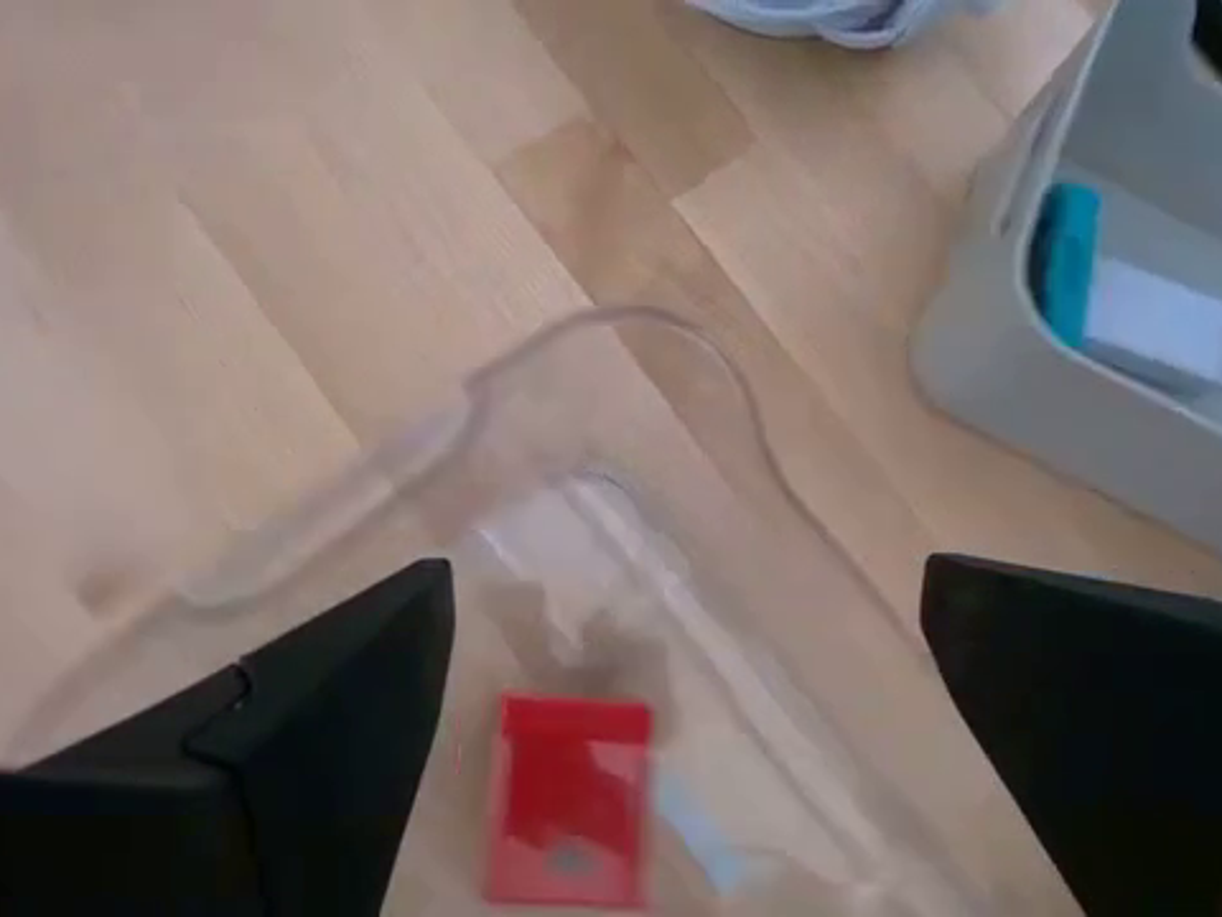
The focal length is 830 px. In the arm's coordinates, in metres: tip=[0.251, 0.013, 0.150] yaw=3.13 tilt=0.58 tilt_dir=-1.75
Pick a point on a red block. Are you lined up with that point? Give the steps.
Red block: pixel (566, 796)
Where the gripper would land: (597, 620)
Error right in the picture ≈ -0.011 m
Error up in the picture ≈ -0.049 m
Picture right, in the arm's axes = (cos(yaw), sin(yaw)) = (cos(3.13), sin(3.13)) = (-1.000, 0.012)
Picture up, in the arm's axes = (-sin(yaw), cos(yaw)) = (-0.012, -1.000)
Move = error right × picture right + error up × picture up = -0.011 × (-1.000, 0.012) + (-0.049) × (-0.012, -1.000) = (0.012, 0.049) m
New position = tip + move = (0.251, 0.013) + (0.012, 0.049) = (0.263, 0.062) m
Length of the move = √(0.012² + 0.049²) = 0.050 m
Lined up (within 0.02 m)? 0.050 ≥ 0.02, so no
